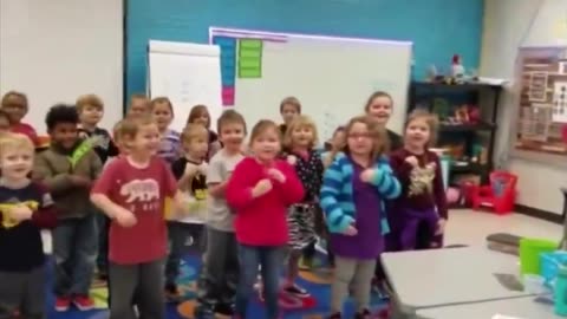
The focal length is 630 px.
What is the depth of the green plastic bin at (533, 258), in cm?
197.6
